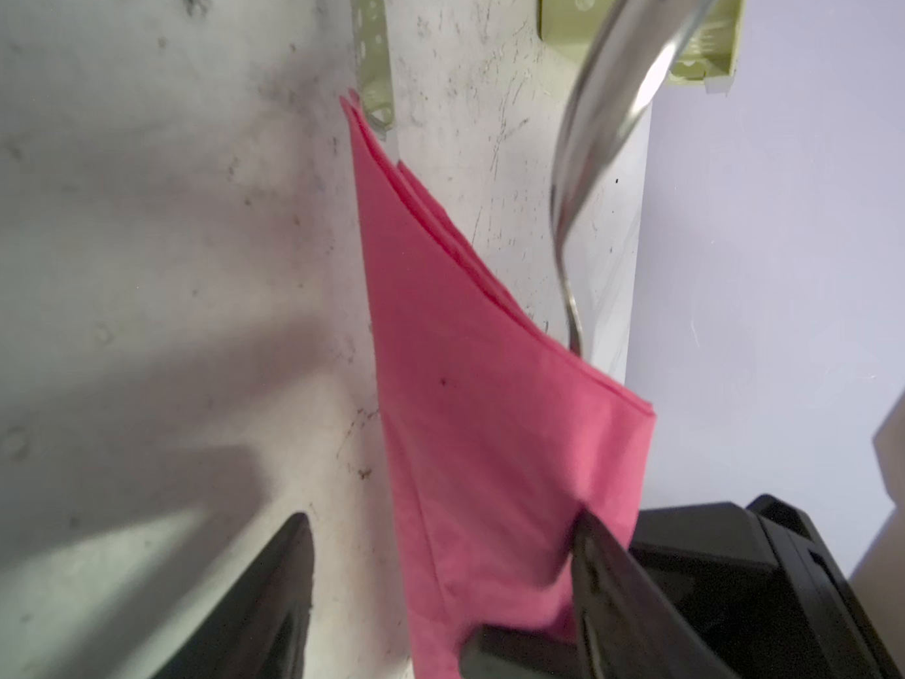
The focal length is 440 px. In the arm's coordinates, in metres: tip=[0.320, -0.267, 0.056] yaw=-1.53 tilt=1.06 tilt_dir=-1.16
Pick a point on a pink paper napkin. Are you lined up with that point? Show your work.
Pink paper napkin: pixel (518, 437)
Spot straight below the gripper: (311, 487)
Error right in the picture ≈ 0.007 m
Error up in the picture ≈ 0.023 m
Picture right, in the arm's axes = (cos(yaw), sin(yaw)) = (cos(-1.53), sin(-1.53)) = (0.041, -0.999)
Picture up, in the arm's axes = (-sin(yaw), cos(yaw)) = (0.999, 0.041)
Move = error right × picture right + error up × picture up = 0.007 × (0.041, -0.999) + 0.023 × (0.999, 0.041) = (0.023, -0.006) m
Target = tip + move = (0.320, -0.267) + (0.023, -0.006) = (0.343, -0.273) m
Length of the move = √(0.023² + (-0.006)²) = 0.024 m
Lined up (within 0.02 m)? 0.024 ≥ 0.02, so no
